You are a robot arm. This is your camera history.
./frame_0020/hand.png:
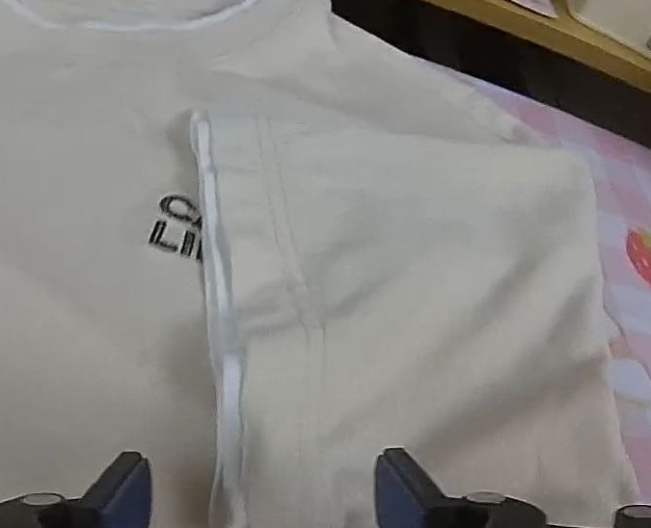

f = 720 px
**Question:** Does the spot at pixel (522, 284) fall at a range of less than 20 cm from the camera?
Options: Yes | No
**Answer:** No

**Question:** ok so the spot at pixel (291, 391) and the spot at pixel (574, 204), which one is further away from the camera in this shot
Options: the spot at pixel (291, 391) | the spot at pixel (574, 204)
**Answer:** the spot at pixel (574, 204)

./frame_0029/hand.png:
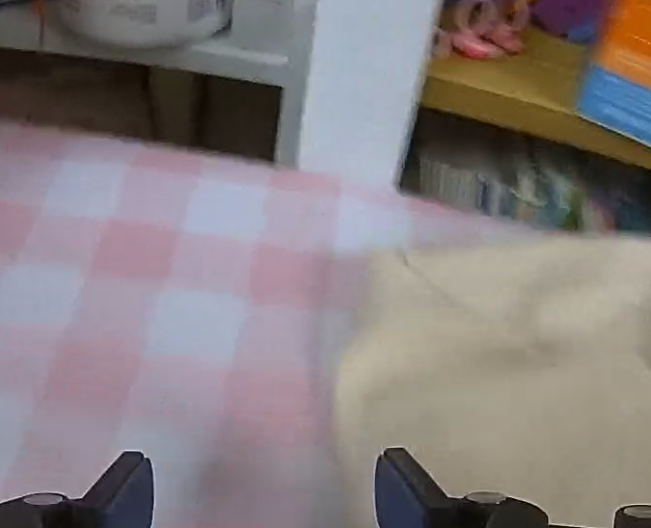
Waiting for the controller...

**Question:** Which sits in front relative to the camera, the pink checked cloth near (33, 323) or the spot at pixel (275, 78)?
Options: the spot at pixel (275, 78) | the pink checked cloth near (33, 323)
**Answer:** the pink checked cloth near (33, 323)

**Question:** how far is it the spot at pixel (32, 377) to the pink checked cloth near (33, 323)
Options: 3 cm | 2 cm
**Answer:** 2 cm

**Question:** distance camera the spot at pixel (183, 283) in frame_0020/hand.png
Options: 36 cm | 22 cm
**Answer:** 22 cm

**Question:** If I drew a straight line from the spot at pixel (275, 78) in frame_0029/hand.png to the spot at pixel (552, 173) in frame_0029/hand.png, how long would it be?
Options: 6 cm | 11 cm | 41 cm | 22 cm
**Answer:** 11 cm

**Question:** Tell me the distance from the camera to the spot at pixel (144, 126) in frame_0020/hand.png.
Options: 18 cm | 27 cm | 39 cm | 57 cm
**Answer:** 27 cm

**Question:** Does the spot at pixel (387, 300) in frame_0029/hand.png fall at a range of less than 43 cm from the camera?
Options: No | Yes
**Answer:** Yes

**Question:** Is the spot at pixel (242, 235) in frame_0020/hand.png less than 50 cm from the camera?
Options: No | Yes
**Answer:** Yes

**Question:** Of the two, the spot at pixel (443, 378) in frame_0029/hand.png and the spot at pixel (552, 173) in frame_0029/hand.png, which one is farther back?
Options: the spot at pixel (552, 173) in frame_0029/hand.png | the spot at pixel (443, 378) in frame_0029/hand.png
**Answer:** the spot at pixel (552, 173) in frame_0029/hand.png

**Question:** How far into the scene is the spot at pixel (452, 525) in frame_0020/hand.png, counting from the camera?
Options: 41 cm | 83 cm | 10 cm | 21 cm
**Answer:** 10 cm

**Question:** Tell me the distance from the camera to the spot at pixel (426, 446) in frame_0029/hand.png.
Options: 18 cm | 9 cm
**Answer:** 18 cm

